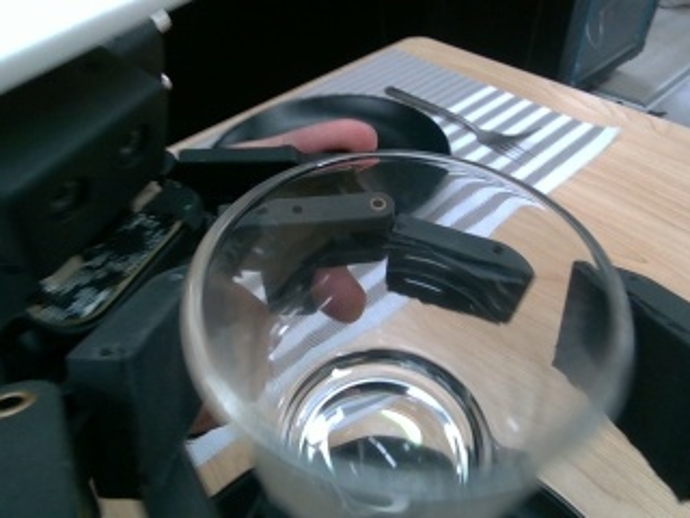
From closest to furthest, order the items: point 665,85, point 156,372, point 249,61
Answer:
point 156,372, point 249,61, point 665,85

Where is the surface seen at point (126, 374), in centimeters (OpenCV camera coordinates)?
(-2.7, 1.4, 5.9)

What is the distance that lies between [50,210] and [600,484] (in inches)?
10.20

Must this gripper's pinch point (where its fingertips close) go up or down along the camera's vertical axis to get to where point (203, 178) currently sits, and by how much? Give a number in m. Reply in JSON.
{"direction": "up", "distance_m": 0.032}

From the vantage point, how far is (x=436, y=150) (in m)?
0.40

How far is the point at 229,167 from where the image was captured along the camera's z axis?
14.9 cm

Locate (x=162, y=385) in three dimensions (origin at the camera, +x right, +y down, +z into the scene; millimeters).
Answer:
(-26, 18, 68)

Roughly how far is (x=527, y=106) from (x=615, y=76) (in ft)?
5.49

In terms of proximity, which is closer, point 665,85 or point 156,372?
point 156,372

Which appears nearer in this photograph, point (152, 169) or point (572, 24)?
point (152, 169)

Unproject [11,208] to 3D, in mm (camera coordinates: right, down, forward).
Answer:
(-67, -10, 94)

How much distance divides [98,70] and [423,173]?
83 mm

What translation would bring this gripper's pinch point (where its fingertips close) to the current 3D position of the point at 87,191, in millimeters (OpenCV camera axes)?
(-72, -23, 0)

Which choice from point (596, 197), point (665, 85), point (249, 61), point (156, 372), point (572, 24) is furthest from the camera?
point (665, 85)

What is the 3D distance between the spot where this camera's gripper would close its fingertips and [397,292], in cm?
0.3

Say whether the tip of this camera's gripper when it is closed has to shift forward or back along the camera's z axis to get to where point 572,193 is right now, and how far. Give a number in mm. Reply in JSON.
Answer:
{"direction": "forward", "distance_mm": 265}

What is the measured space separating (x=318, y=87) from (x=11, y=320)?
1.590 ft

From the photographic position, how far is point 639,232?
13.40 inches

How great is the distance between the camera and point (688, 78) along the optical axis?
1.74 metres

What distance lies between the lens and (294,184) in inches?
4.06

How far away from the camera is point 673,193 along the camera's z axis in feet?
1.20

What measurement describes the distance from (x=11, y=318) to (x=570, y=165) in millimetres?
411

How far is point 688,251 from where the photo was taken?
0.32 m

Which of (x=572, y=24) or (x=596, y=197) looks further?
(x=572, y=24)

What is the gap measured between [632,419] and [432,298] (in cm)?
5.0

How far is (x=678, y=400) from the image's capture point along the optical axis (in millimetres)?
66

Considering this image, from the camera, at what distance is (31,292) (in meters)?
0.11
